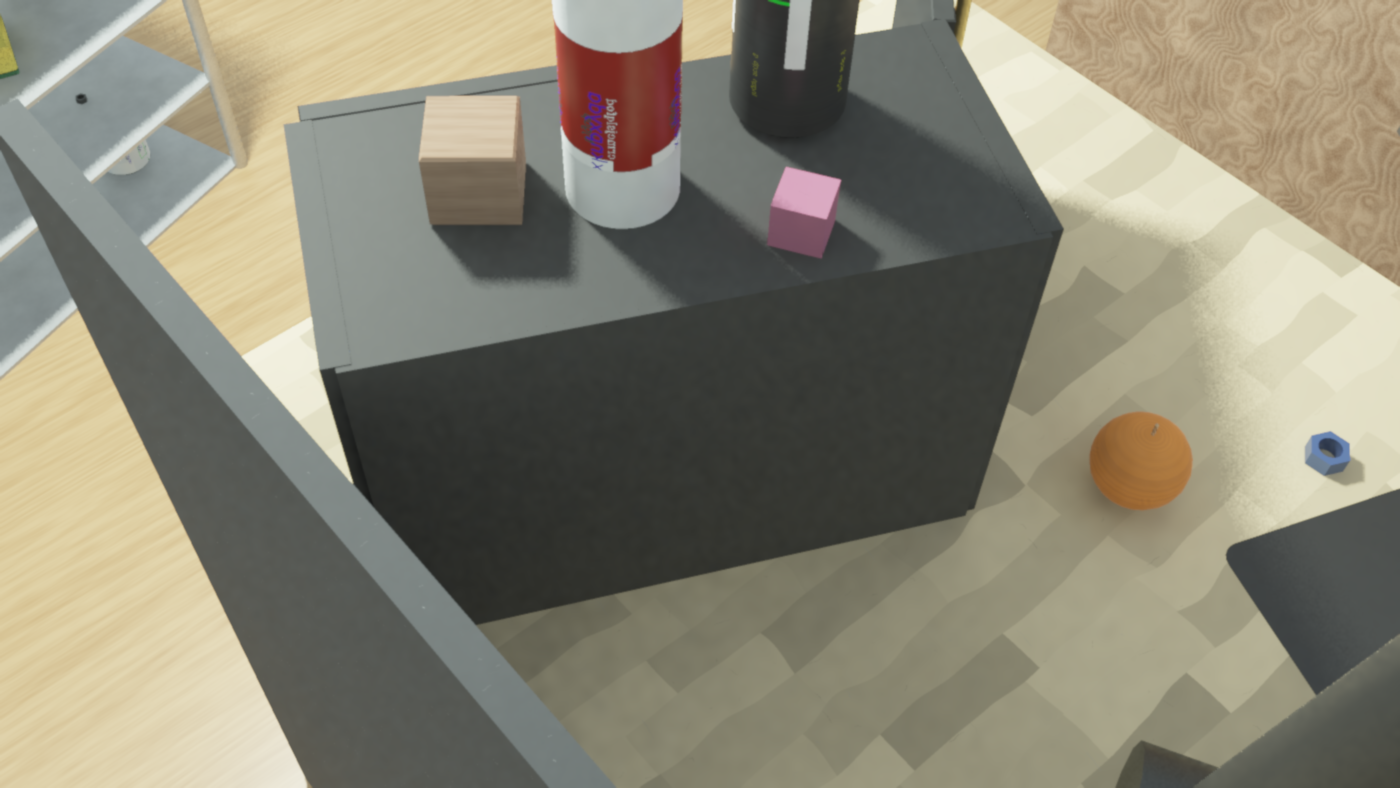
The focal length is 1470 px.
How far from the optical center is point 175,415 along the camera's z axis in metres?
0.837

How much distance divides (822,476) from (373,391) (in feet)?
0.964

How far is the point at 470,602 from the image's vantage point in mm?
893

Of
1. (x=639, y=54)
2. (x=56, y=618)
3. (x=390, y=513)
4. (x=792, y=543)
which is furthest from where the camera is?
(x=56, y=618)

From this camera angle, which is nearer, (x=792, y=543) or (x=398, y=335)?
(x=398, y=335)

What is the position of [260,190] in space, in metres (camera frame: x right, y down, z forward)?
(-0.606, -0.281, 2.028)

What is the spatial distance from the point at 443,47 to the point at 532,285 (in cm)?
158.8

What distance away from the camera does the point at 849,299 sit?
75.5cm

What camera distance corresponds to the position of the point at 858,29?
4.166ft

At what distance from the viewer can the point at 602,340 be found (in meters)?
0.728

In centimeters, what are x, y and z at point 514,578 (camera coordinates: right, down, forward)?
(-11.1, 11.1, 88.4)

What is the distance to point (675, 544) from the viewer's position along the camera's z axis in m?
0.903

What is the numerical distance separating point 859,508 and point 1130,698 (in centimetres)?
20.0

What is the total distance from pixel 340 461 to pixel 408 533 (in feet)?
0.628

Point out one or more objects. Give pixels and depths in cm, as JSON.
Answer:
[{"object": "block", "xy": [803, 212], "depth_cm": 72.5}]

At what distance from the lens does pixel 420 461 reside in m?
0.767

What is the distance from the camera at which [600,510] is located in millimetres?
850

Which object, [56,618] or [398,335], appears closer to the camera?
[398,335]
